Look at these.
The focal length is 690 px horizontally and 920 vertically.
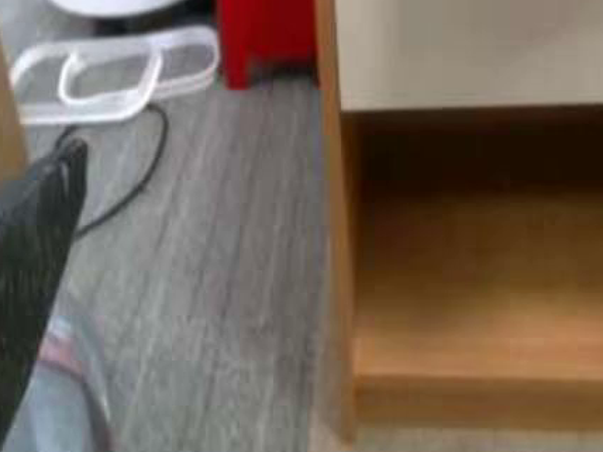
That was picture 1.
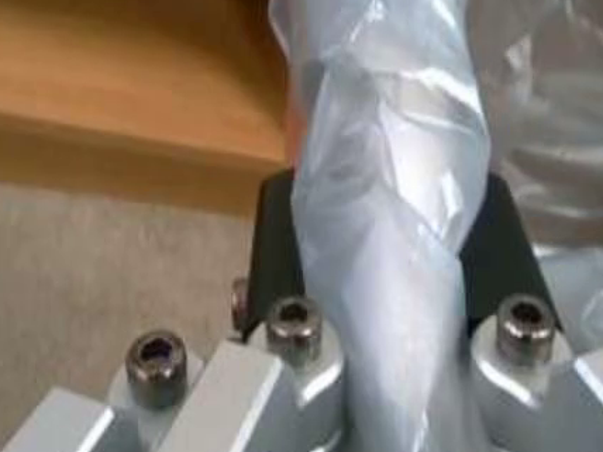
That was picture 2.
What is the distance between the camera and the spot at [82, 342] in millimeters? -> Looks like 458 mm.
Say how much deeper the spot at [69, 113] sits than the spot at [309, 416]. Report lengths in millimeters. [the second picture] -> About 361 mm further away.
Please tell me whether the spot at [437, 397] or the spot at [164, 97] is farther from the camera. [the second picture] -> The spot at [164, 97] is farther.
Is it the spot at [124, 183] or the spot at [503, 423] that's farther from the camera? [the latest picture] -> It's the spot at [124, 183].
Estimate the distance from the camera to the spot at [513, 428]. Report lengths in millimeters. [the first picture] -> Around 638 mm.
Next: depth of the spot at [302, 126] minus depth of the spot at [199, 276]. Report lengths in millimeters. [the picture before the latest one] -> Approximately 167 mm.
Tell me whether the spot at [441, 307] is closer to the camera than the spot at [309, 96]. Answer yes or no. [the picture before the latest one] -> yes
